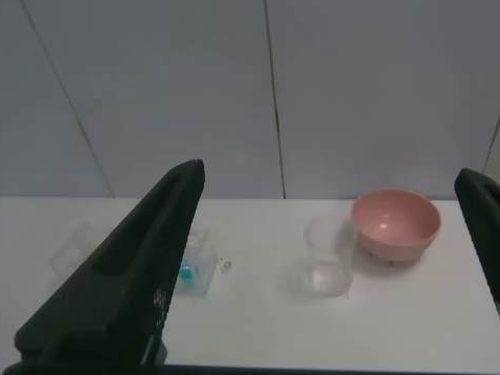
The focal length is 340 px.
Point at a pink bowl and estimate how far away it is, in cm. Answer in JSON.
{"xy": [394, 216], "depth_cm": 62.1}
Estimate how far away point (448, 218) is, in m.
0.652
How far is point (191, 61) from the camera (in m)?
0.585
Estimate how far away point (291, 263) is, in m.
0.589
